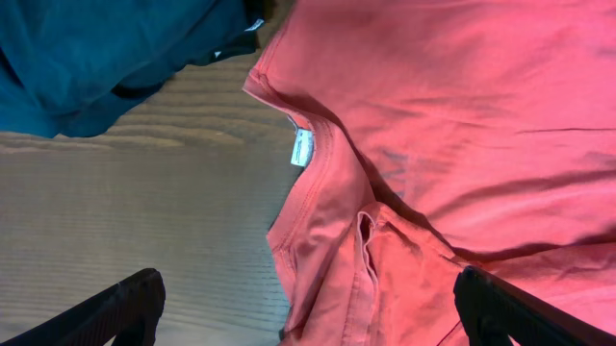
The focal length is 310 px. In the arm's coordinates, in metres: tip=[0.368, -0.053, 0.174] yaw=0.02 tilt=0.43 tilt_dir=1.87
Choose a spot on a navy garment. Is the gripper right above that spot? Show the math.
Navy garment: pixel (92, 52)
Going straight down, the gripper lands at: (335, 203)
Error right in the picture ≈ -0.137 m
Error up in the picture ≈ 0.100 m
Picture right, in the arm's axes = (cos(yaw), sin(yaw)) = (cos(0.02), sin(0.02)) = (1.000, 0.020)
Picture up, in the arm's axes = (-sin(yaw), cos(yaw)) = (-0.020, 1.000)
Move = error right × picture right + error up × picture up = -0.137 × (1.000, 0.020) + 0.100 × (-0.020, 1.000) = (-0.139, 0.097) m
Target = tip + move = (0.368, -0.053) + (-0.139, 0.097) = (0.229, 0.044) m
Distance to move = √((-0.139)² + 0.097²) = 0.169 m
Lined up (within 0.02 m)? 0.169 ≥ 0.02, so no
